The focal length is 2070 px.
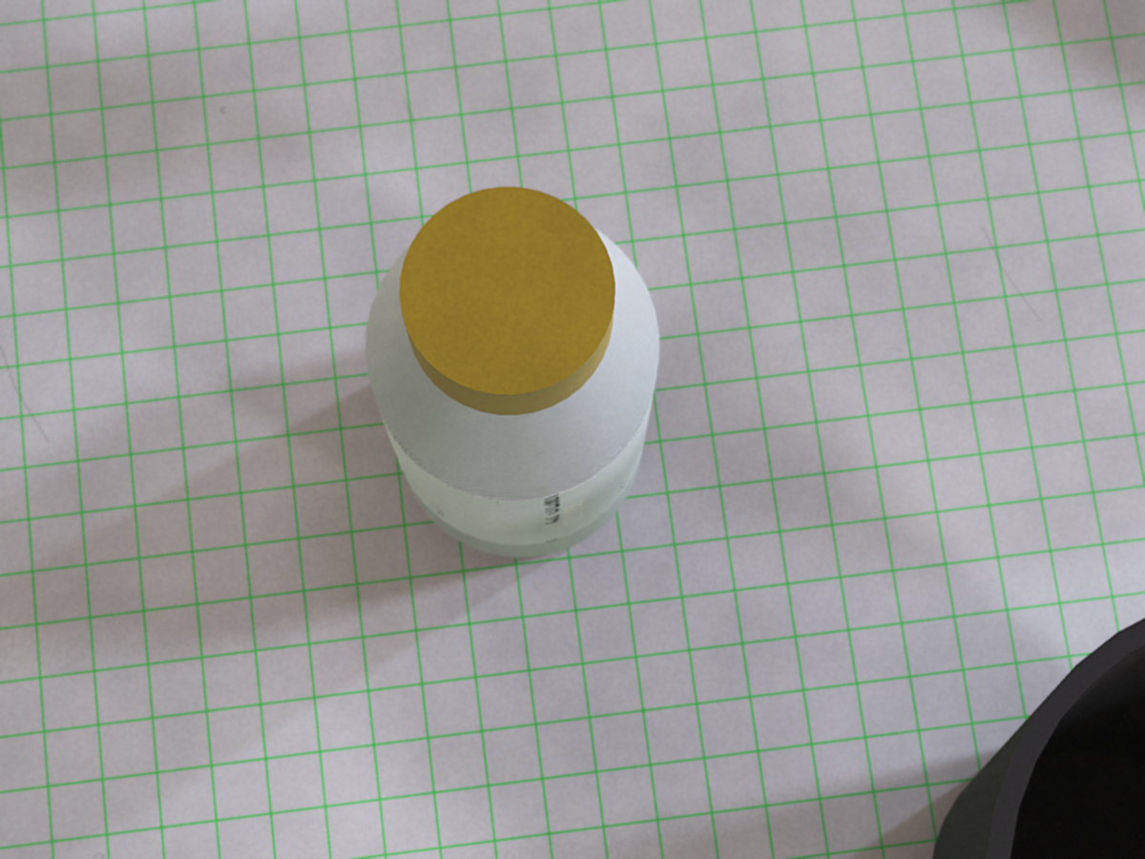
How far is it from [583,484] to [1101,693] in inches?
3.31

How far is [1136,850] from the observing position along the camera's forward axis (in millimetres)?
363

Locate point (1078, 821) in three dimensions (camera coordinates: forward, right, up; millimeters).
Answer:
(364, 89, -69)

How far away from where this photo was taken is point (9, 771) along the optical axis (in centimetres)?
36.9

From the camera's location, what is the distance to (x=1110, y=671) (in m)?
0.276

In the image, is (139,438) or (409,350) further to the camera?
(139,438)

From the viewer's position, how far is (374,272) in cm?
38.9

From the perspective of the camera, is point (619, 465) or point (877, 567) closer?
point (619, 465)

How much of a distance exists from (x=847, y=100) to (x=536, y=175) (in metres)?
0.061

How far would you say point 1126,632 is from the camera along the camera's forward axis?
26.7cm

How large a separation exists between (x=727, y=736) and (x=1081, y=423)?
0.088m

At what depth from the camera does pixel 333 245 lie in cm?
39.0

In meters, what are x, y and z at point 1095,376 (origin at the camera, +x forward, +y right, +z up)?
(0.386, 0.098, 0.010)

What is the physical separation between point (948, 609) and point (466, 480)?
109 millimetres

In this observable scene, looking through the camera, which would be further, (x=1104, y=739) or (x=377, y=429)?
(x=377, y=429)

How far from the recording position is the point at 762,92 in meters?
0.397

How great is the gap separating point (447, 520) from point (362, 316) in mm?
49

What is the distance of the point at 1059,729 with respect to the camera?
1.083 feet

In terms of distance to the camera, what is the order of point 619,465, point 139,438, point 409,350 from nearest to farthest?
point 409,350
point 619,465
point 139,438

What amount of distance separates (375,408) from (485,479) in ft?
0.256

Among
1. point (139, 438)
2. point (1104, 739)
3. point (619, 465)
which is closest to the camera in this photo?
point (619, 465)

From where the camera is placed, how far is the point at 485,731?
371 millimetres

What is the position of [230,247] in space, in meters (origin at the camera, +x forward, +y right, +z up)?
(0.390, -0.064, 0.034)
